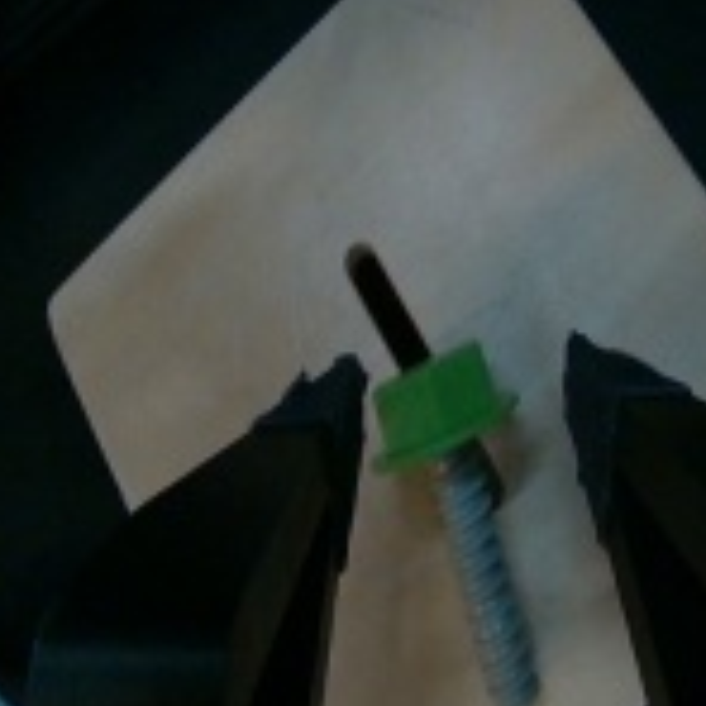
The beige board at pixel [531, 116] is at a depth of 0.26 meters.
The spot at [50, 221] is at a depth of 0.34 meters.
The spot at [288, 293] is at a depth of 0.27 meters.
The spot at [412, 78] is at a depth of 0.28 meters.
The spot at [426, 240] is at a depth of 0.26 meters.
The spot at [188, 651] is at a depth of 0.07 meters.
